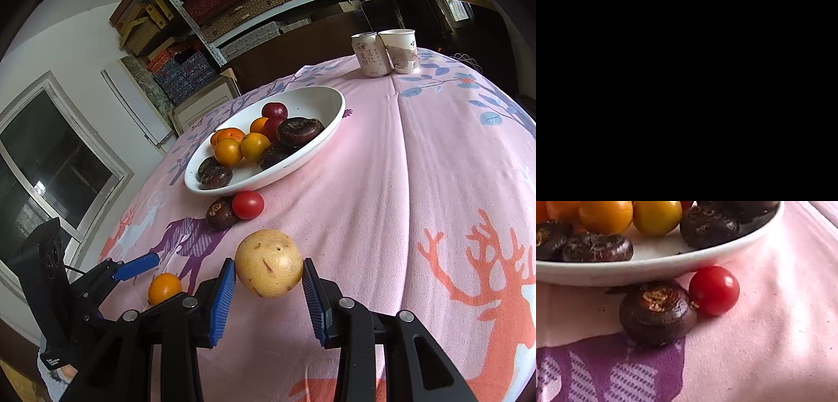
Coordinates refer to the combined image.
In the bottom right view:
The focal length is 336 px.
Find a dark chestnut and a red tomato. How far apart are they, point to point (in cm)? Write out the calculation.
Dark chestnut: at (658, 312), depth ≈ 16.9 cm
Red tomato: at (715, 290), depth ≈ 18.1 cm
Difference across the image ≈ 3.3 cm
Depth difference = 18.1 - 16.9 = 1.2 cm
Distance = √(difference across the image² + depth difference²) = √(3.3² + 1.2²) = 3.5 cm
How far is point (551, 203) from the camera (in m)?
0.22
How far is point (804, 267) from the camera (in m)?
0.23
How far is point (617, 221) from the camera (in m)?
0.20
